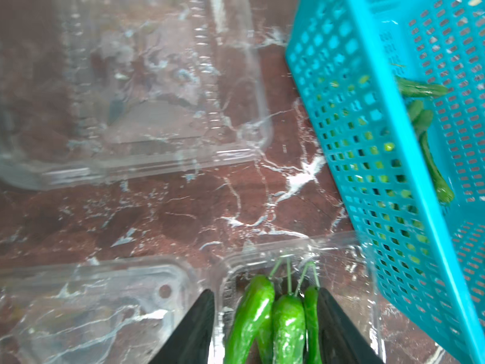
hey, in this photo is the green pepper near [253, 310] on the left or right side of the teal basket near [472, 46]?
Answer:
Left.
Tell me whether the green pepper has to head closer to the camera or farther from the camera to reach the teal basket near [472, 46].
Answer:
Farther.
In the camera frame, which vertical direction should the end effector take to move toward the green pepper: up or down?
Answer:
Down.
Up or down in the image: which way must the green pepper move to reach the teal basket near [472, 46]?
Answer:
Up.
